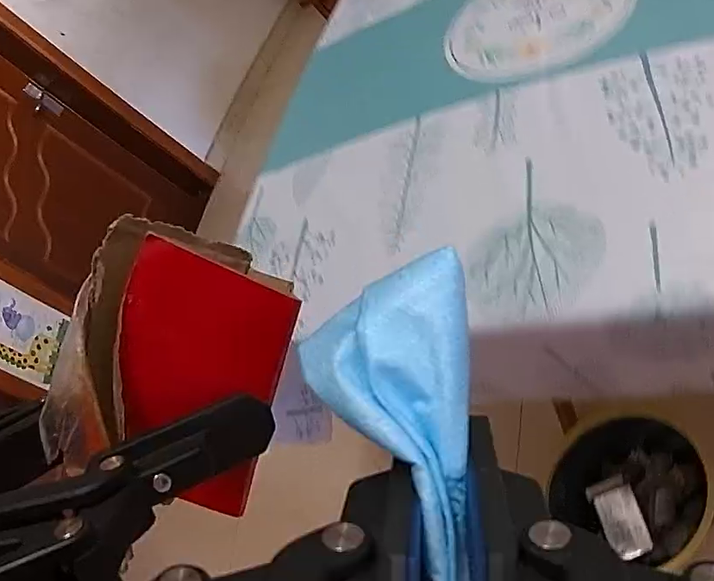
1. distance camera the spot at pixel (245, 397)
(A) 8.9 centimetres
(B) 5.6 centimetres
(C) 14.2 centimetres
C
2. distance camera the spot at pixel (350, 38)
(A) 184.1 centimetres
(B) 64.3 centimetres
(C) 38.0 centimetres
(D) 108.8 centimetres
B
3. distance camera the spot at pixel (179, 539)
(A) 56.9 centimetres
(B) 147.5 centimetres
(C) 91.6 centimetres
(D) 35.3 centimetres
B
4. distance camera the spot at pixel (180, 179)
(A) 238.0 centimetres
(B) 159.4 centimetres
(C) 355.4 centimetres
A
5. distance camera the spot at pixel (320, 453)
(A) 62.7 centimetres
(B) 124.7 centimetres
B
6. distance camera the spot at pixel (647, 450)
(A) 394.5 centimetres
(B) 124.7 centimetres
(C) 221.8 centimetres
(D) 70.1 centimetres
D
